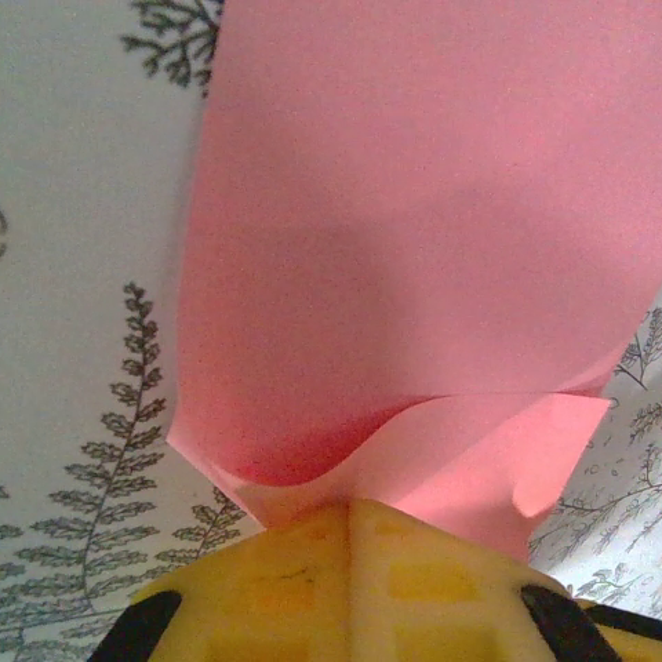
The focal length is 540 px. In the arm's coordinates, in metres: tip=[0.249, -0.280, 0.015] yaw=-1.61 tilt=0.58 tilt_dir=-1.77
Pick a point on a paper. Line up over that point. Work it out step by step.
Paper: at (446, 276)
Going straight down, the gripper lands at: (346, 523)
Error right in the image ≈ 0.016 m
Error up in the image ≈ 0.044 m
Image right, in the arm's axes = (cos(yaw), sin(yaw)) = (cos(-1.61), sin(-1.61)) = (-0.039, -0.999)
Image up, in the arm's axes = (-sin(yaw), cos(yaw)) = (0.999, -0.039)
Move = error right × image right + error up × image up = 0.016 × (-0.039, -0.999) + 0.044 × (0.999, -0.039) = (0.043, -0.018) m
Goal = tip + move = (0.249, -0.280) + (0.043, -0.018) = (0.292, -0.298) m
Length of the move = √(0.043² + (-0.018)²) = 0.047 m
Lined up already (within 0.02 m)? 0.047 ≥ 0.02, so no
